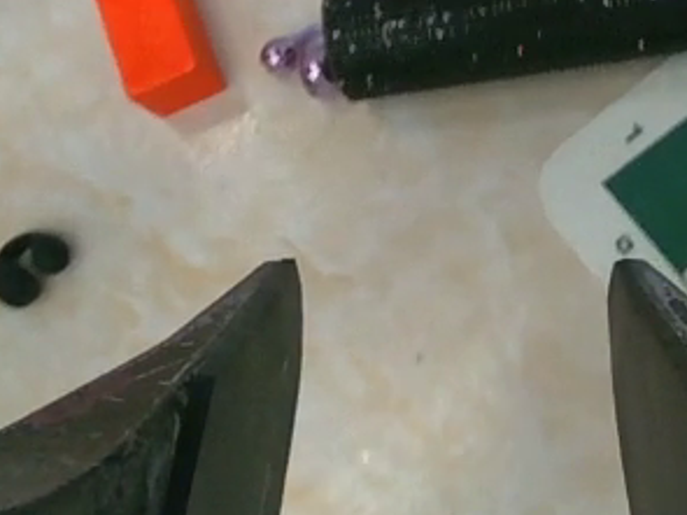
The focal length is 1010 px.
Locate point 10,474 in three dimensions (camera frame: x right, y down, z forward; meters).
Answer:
(-0.024, 0.015, 0.079)

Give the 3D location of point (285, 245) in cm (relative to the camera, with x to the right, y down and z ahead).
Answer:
(-1.8, -0.4, 33.0)

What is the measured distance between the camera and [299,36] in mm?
334

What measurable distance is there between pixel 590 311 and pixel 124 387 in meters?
0.22

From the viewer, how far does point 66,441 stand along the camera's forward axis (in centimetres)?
8.7

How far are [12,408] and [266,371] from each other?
24.1 cm

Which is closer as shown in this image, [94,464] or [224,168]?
[94,464]

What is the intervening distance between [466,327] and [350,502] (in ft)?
0.20

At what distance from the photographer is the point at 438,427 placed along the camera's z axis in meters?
0.31

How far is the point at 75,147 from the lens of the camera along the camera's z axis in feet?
1.16

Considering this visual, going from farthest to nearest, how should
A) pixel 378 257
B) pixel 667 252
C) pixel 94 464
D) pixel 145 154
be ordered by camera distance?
pixel 145 154 → pixel 378 257 → pixel 667 252 → pixel 94 464

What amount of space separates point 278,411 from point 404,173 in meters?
0.20

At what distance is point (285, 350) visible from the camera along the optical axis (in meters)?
0.14

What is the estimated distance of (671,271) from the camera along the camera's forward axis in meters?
0.30

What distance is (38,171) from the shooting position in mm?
355

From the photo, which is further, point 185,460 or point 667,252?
point 667,252

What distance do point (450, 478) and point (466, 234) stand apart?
73 mm

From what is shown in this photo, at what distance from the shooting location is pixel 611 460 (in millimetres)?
296

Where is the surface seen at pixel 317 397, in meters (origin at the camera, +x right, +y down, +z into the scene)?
(-0.007, 0.042, 0.321)

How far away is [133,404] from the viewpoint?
96 mm

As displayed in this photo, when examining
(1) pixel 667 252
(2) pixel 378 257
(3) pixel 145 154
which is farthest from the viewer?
(3) pixel 145 154

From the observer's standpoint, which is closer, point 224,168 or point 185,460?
point 185,460
